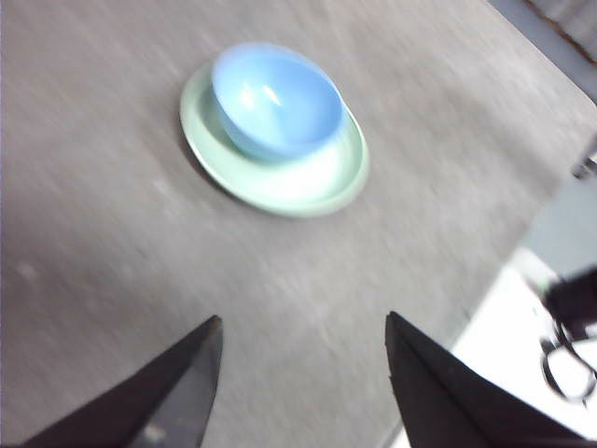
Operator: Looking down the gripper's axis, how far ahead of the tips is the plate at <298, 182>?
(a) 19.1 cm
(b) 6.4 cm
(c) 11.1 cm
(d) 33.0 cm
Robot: (d) 33.0 cm
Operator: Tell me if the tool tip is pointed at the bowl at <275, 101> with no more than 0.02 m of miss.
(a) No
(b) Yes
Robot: (a) No
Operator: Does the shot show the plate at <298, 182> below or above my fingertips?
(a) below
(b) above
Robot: (b) above
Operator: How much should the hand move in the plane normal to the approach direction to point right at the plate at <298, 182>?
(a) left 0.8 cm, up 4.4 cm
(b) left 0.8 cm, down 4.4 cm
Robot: (b) left 0.8 cm, down 4.4 cm
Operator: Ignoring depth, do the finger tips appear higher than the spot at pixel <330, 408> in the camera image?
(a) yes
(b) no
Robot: (a) yes
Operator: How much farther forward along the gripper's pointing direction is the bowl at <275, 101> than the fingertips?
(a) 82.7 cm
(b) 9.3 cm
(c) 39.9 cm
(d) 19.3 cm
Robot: (c) 39.9 cm
